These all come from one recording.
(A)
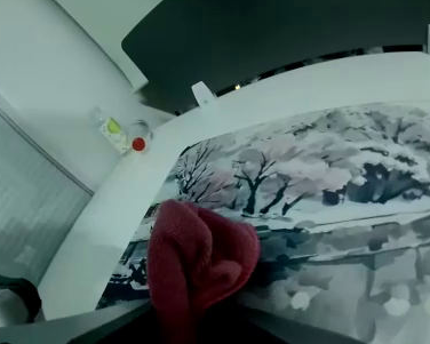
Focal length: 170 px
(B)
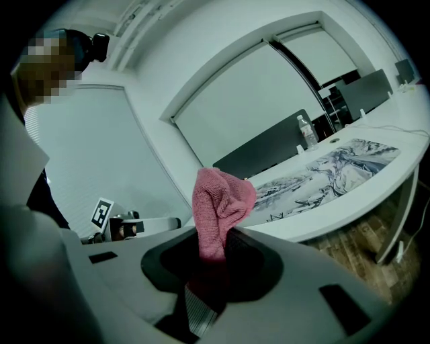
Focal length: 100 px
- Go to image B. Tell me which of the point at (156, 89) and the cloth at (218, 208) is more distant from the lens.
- The point at (156, 89) lies farther out.
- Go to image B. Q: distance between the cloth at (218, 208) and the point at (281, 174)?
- It's about 560 millimetres.
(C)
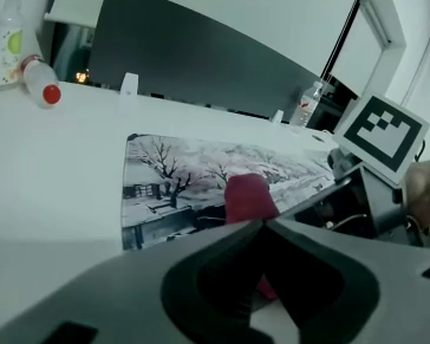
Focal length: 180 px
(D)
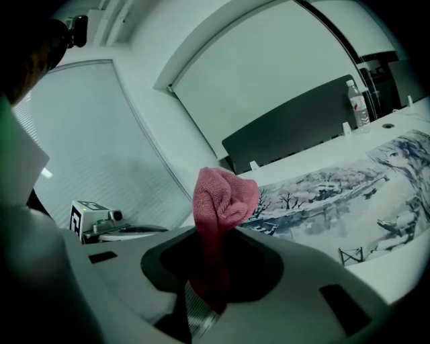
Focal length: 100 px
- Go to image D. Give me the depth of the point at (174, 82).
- That's 706 millimetres.
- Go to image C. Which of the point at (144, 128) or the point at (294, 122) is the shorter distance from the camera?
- The point at (144, 128), by the look of it.
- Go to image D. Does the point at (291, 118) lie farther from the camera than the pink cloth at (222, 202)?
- Yes.
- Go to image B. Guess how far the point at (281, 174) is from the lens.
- About 511 millimetres.
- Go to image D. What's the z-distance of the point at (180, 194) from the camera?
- Looks like 599 millimetres.
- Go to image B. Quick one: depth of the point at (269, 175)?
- It's 611 millimetres away.
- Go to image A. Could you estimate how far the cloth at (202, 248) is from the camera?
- I'd estimate 86 millimetres.
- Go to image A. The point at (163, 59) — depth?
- The point at (163, 59) sits about 381 millimetres away.
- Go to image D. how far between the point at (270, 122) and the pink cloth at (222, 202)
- Around 499 millimetres.
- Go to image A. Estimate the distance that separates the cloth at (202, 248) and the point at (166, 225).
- Close to 23 millimetres.
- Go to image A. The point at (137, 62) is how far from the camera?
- Close to 393 millimetres.
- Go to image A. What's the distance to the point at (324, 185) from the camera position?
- Looks like 129 millimetres.
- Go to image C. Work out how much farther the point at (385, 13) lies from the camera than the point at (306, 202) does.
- Depth difference is 428 millimetres.
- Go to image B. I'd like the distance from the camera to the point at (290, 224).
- Close to 223 millimetres.
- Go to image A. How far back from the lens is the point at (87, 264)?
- About 199 millimetres.
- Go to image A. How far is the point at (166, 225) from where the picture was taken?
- About 88 millimetres from the camera.
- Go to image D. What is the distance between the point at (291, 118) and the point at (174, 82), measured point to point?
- roughly 976 millimetres
